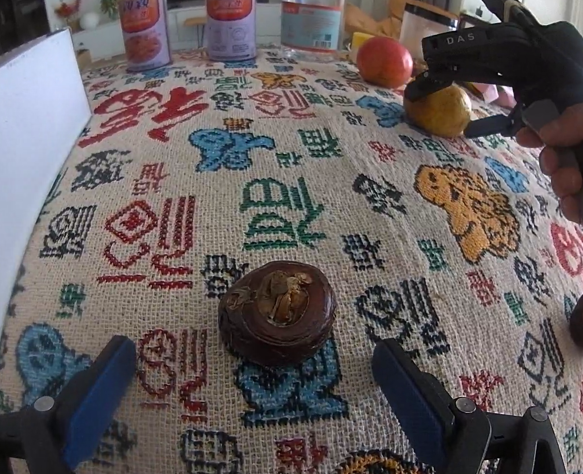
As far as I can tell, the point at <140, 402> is 91 mm from the camera.
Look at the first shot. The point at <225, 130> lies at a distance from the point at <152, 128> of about 63 mm.
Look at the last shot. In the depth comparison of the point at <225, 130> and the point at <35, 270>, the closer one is the point at <35, 270>.
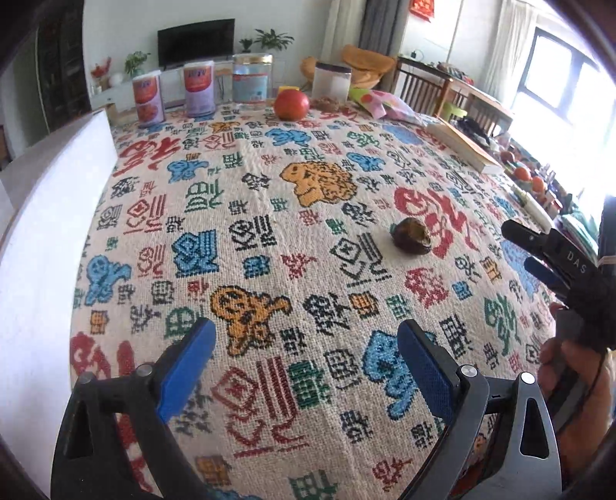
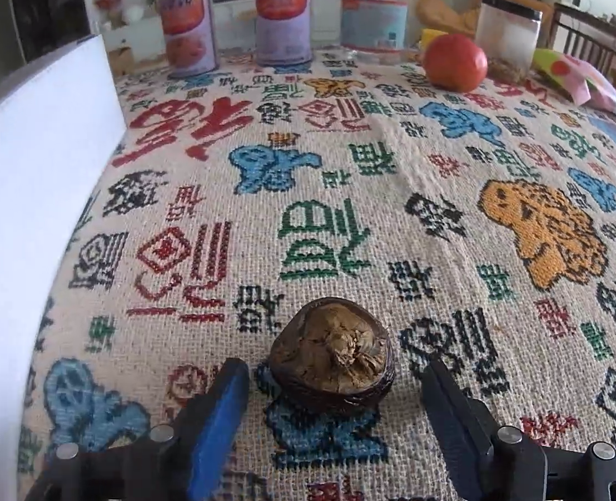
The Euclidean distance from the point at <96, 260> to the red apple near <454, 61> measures 345 mm.
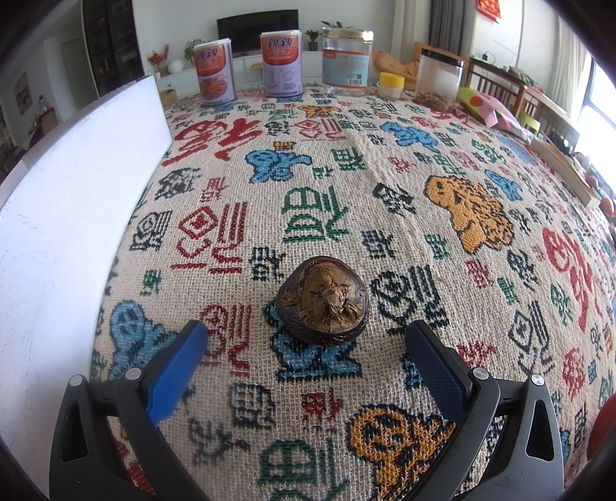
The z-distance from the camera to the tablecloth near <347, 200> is 168 mm.
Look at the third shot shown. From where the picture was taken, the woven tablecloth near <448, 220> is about 179 mm away.
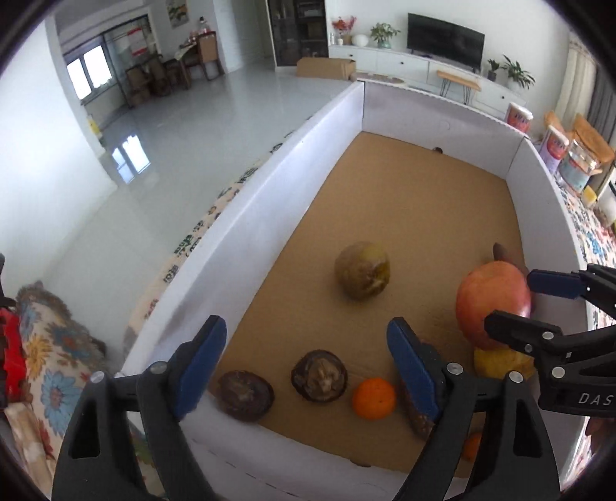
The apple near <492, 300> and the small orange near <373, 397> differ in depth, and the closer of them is the apple.
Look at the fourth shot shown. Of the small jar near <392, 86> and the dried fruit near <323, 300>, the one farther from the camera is the small jar.
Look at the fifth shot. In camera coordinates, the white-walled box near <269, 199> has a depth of 177 mm.
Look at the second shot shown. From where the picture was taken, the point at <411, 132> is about 470 mm away.
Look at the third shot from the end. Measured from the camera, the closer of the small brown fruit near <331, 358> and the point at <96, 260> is the small brown fruit near <331, 358>.
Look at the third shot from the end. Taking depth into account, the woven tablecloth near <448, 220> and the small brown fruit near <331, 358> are 116 mm apart.
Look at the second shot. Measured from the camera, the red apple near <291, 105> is 369 mm away.
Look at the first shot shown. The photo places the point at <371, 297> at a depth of 133 mm.
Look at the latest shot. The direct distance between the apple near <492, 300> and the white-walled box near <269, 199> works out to 174 mm.
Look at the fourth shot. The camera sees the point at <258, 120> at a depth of 269 mm.
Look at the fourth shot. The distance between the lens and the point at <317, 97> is 326 mm.
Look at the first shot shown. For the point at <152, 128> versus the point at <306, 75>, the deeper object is the point at <306, 75>.
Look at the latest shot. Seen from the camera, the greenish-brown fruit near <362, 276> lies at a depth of 181 mm.
